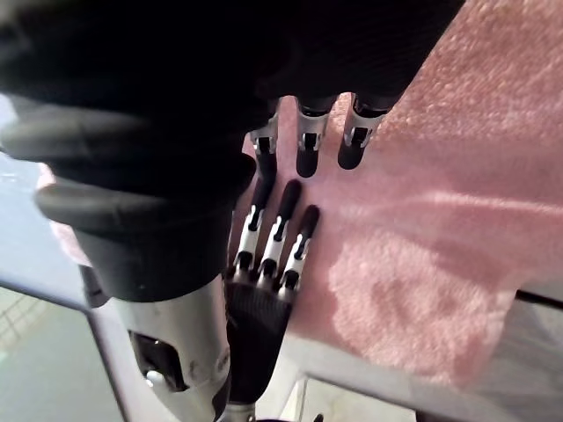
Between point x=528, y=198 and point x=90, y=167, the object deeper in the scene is point x=528, y=198.
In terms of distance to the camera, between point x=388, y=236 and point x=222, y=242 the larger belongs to point x=388, y=236.
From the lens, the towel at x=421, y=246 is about 0.233m away.
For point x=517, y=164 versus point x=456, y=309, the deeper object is point x=456, y=309.
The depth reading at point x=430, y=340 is 0.261m.
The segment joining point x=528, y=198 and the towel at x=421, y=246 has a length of 0.081m.
